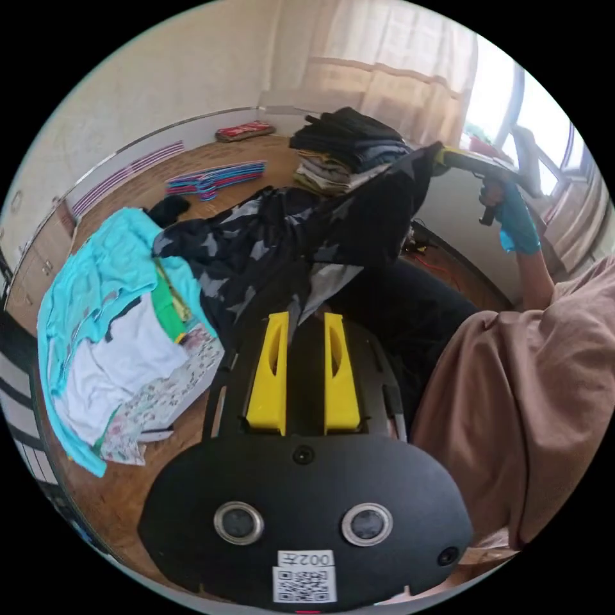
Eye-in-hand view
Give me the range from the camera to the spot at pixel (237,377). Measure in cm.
8 centimetres.
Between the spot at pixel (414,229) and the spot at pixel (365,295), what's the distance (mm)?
1748 millimetres.
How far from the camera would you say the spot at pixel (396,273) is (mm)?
348 millimetres.
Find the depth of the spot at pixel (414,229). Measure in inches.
61 inches.
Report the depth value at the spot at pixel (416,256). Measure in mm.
1398 millimetres.
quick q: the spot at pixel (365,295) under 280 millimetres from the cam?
No.
